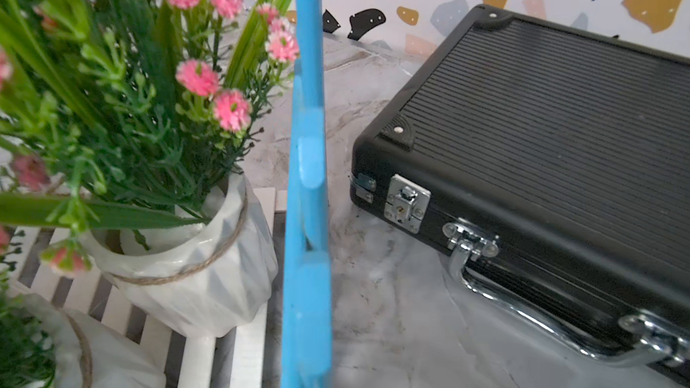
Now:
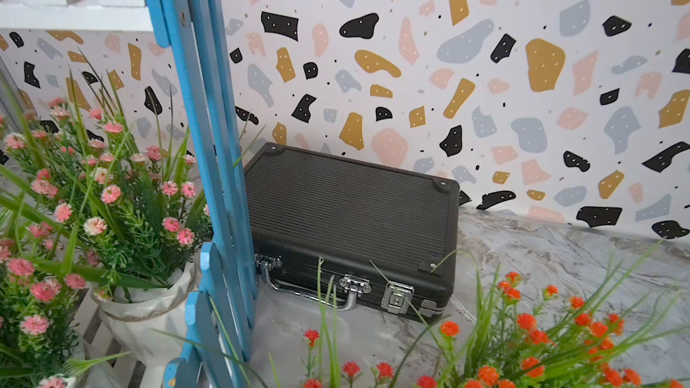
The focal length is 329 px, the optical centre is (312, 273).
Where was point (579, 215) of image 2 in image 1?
out of view
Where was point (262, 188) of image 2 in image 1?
[473, 94]
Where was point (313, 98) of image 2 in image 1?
out of view
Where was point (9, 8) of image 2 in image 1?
out of view
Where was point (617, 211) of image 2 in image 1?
out of view
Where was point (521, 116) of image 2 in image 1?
out of view
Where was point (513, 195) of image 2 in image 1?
out of view
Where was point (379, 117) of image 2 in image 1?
out of view
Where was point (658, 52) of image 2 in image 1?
out of view
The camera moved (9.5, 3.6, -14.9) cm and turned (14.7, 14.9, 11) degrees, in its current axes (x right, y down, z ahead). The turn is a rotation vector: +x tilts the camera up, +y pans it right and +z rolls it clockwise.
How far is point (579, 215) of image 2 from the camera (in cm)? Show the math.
Same point in image 1: out of view, so can't triangulate
Depth ≈ 49.6 cm
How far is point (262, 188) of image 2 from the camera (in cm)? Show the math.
Same point in image 1: (473, 94)
Lens distortion: small, but non-square pixels can throw off triangulation
Depth ≈ 42.8 cm
